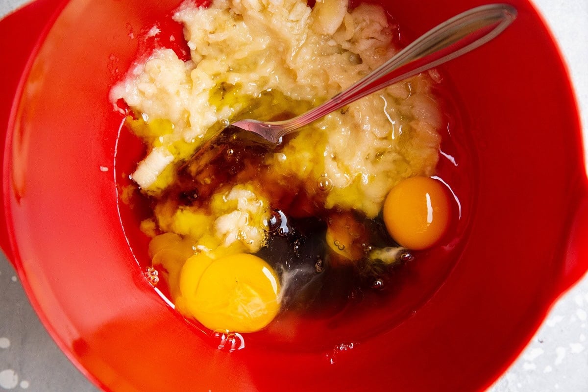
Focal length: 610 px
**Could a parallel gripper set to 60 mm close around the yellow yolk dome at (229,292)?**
Yep.

